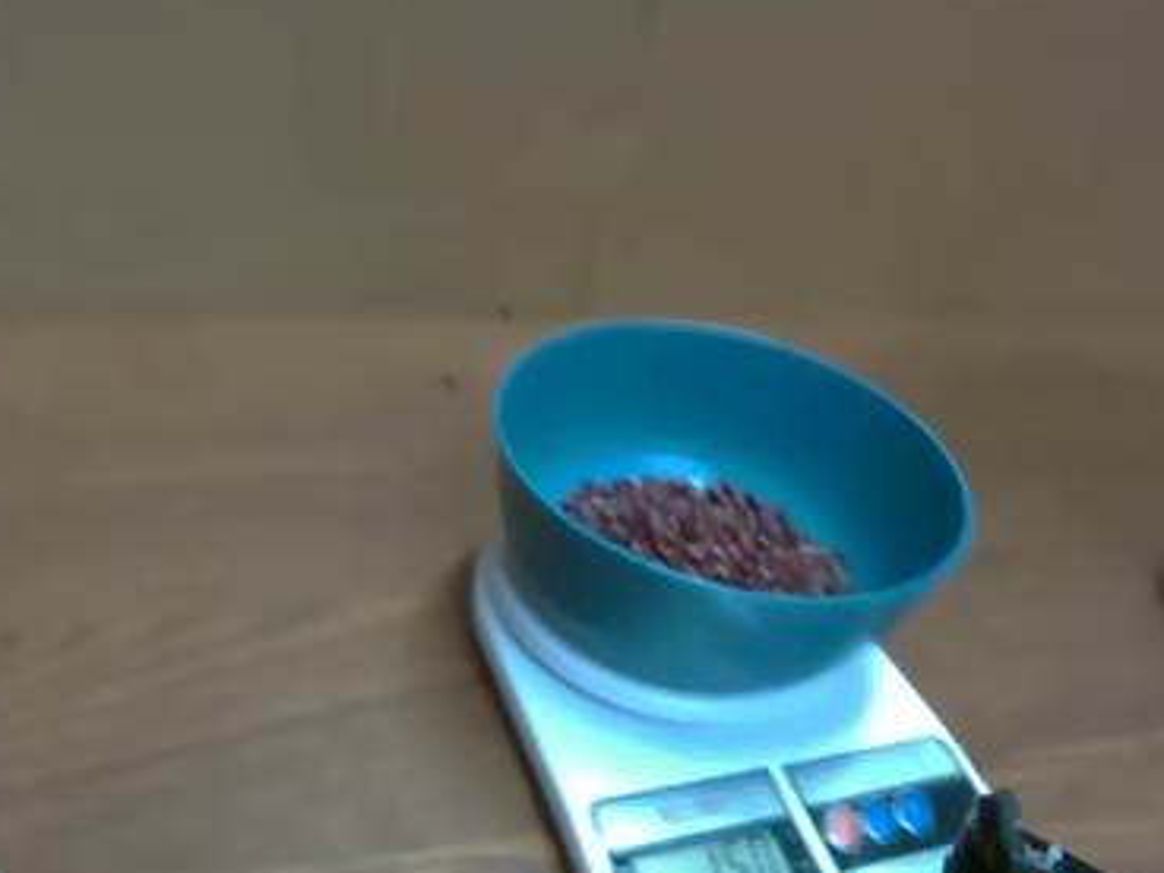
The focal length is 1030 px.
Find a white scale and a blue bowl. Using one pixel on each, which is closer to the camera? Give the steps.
White scale: pixel (757, 808), depth ≈ 33.8 cm
Blue bowl: pixel (637, 396), depth ≈ 43.3 cm
Compare the depths: 33.8 < 43.3
Closer: white scale
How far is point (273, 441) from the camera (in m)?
0.51
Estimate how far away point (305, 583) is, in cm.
42.8
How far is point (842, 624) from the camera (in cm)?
30.8
